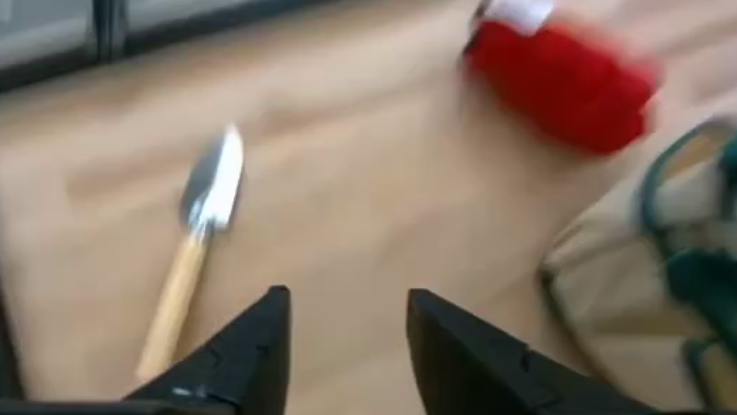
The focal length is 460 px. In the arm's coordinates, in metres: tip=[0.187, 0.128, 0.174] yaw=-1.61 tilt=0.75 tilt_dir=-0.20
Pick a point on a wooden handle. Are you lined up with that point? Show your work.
Wooden handle: pixel (174, 305)
Going straight down, the gripper lands at: (279, 381)
Offset right in the picture ≈ -0.067 m
Offset up in the picture ≈ 0.045 m
Picture right, in the arm's axes = (cos(yaw), sin(yaw)) = (cos(-1.61), sin(-1.61)) = (-0.039, -0.999)
Picture up, in the arm's axes = (-sin(yaw), cos(yaw)) = (0.999, -0.039)
Move = offset right × picture right + offset up × picture up = -0.067 × (-0.039, -0.999) + 0.045 × (0.999, -0.039) = (0.048, 0.065) m
New position = tip + move = (0.187, 0.128) + (0.048, 0.065) = (0.235, 0.193) m
Length of the move = √(0.048² + 0.065²) = 0.081 m
Lined up (within 0.02 m)? 0.081 ≥ 0.02, so no
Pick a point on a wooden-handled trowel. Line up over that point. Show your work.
Wooden-handled trowel: pixel (211, 188)
Going straight down, the gripper lands at: (279, 381)
Offset right in the picture ≈ -0.049 m
Offset up in the picture ≈ 0.125 m
Picture right, in the arm's axes = (cos(yaw), sin(yaw)) = (cos(-1.61), sin(-1.61)) = (-0.039, -0.999)
Picture up, in the arm's axes = (-sin(yaw), cos(yaw)) = (0.999, -0.039)
Move = offset right × picture right + offset up × picture up = -0.049 × (-0.039, -0.999) + 0.125 × (0.999, -0.039) = (0.127, 0.044) m
New position = tip + move = (0.187, 0.128) + (0.127, 0.044) = (0.314, 0.172) m
Length of the move = √(0.127² + 0.044²) = 0.134 m
Lined up already (within 0.02 m)? 0.134 ≥ 0.02, so no
